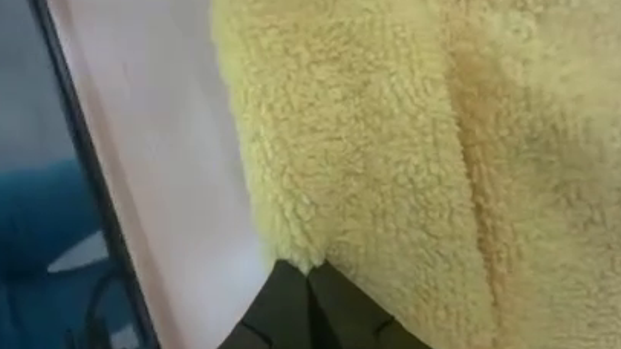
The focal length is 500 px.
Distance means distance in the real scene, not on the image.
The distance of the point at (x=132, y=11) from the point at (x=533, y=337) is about 19.7 cm.
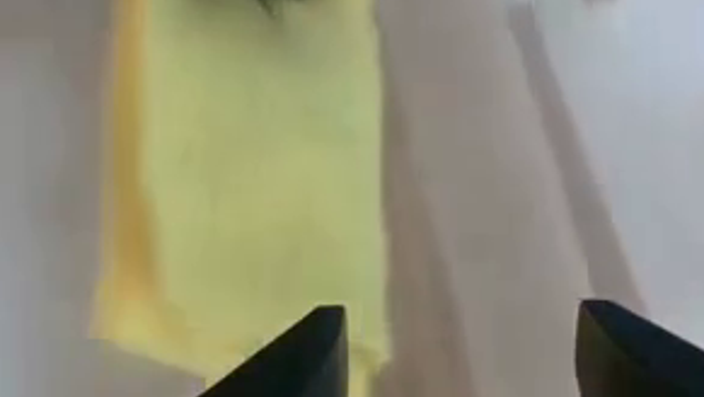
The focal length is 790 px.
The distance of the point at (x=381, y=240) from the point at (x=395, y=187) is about 2.0 cm.
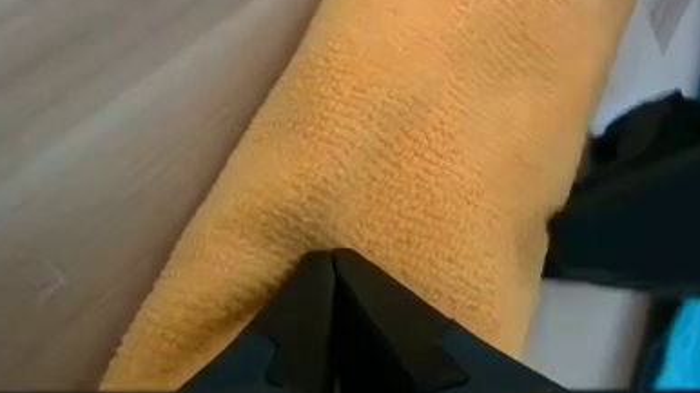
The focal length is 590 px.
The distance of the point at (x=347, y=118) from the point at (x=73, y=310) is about 5.9 cm.
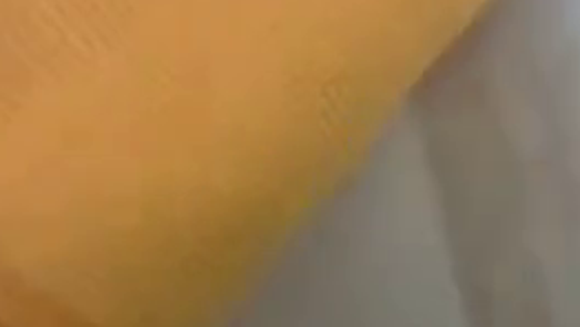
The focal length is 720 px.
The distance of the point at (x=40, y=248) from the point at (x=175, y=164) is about 1.8 cm.
